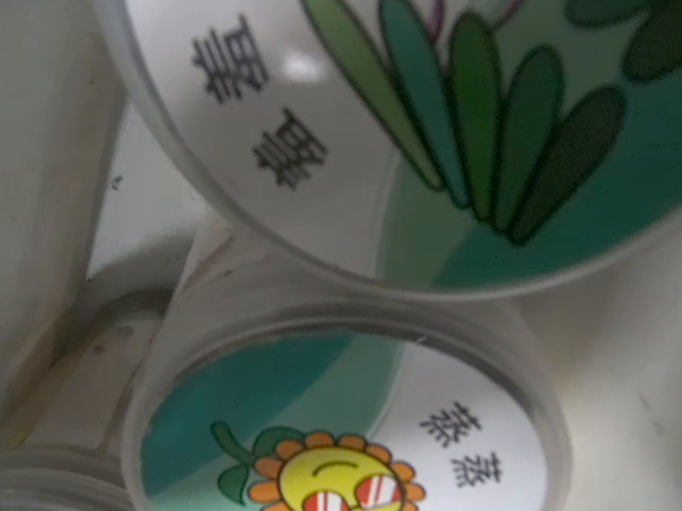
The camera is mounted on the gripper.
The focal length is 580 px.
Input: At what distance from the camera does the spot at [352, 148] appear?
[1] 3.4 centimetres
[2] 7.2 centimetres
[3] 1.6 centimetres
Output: [2]
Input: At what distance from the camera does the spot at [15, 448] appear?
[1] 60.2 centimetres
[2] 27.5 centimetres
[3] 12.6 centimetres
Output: [3]
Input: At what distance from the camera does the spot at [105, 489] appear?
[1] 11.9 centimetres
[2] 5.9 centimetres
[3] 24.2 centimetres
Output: [1]
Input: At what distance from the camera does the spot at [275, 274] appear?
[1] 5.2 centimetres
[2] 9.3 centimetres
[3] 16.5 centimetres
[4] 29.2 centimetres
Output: [2]
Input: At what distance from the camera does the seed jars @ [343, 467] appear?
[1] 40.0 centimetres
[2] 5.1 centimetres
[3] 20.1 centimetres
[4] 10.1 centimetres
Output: [4]
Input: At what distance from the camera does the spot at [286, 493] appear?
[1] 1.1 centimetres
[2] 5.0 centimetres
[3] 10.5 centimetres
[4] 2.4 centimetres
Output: [3]
